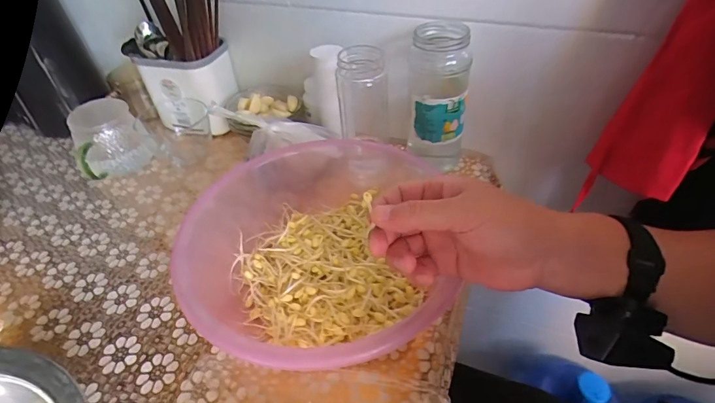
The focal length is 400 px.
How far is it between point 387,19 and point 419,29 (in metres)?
0.060

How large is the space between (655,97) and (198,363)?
0.538 metres

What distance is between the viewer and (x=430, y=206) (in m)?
0.286

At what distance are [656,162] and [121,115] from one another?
0.710 metres

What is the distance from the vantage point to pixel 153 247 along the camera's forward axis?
50.9cm

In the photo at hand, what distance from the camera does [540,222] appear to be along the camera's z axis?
0.275m

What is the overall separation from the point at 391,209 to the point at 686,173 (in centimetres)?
33.6

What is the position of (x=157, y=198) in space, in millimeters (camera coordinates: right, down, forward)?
(-290, -4, 578)

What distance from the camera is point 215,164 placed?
626 mm

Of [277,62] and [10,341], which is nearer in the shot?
[10,341]

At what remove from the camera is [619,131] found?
442 mm

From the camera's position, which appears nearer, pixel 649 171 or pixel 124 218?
pixel 649 171

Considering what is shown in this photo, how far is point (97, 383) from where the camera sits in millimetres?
384

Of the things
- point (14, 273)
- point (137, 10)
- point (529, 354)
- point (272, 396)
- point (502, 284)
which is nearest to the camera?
point (502, 284)

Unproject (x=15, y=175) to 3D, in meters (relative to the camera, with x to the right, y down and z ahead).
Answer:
(-0.545, -0.042, 0.633)

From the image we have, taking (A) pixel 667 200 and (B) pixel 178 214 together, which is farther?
(B) pixel 178 214

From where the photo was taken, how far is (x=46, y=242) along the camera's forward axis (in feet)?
1.719

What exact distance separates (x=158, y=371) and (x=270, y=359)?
167 mm

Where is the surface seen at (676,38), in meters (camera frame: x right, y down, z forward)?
(0.302, -0.154, 0.376)

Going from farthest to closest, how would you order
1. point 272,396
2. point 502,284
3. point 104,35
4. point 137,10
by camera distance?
point 104,35, point 137,10, point 272,396, point 502,284

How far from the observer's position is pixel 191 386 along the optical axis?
0.377m

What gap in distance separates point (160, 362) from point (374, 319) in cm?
21.9

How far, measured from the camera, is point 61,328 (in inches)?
16.94
